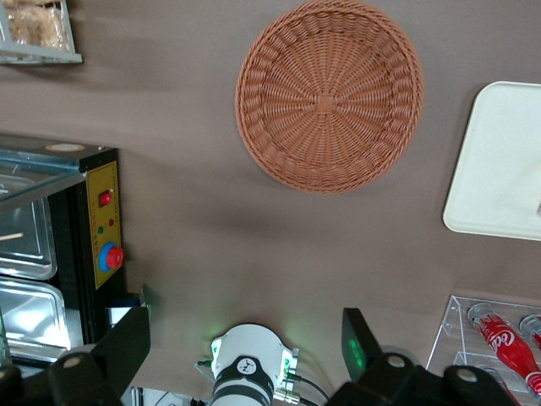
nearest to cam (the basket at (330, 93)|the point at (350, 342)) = the point at (350, 342)
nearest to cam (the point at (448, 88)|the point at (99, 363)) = the point at (99, 363)
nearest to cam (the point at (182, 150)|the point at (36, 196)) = the point at (36, 196)
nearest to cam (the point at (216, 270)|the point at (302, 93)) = the point at (302, 93)
